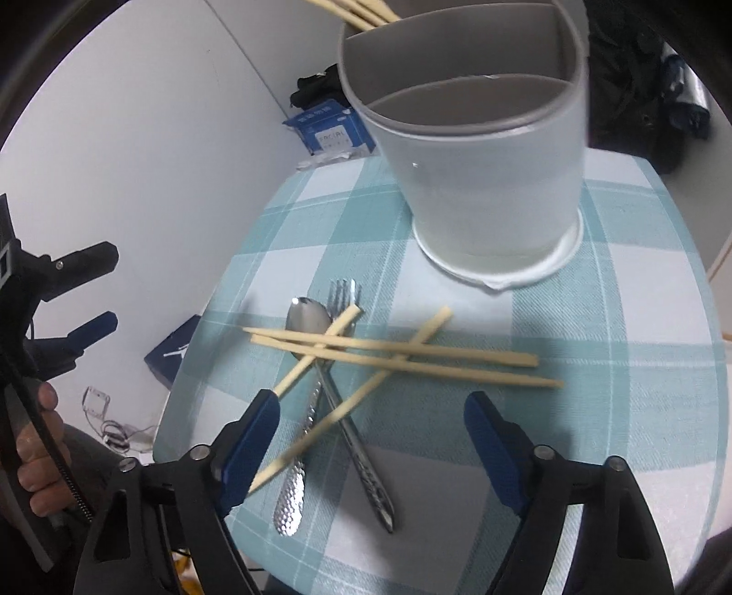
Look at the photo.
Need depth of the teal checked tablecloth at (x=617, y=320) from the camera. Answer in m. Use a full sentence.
The estimated depth of the teal checked tablecloth at (x=617, y=320) from the camera is 0.116 metres.

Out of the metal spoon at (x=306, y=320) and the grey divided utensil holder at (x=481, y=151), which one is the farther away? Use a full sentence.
In terms of distance to the camera, between the metal spoon at (x=306, y=320) and the grey divided utensil holder at (x=481, y=151) the larger belongs to the metal spoon.

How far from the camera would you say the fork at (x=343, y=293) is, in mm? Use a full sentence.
Along the camera's viewing axis, the fork at (x=343, y=293) is 199 millimetres out.

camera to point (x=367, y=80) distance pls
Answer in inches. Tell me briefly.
In camera coordinates, point (x=367, y=80) has a depth of 3.8 inches.

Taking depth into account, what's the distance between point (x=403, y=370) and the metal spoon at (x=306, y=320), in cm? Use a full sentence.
Going straight from point (x=403, y=370) to the metal spoon at (x=306, y=320) covers 7.6 centimetres.

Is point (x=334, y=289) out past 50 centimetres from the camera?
Nope.

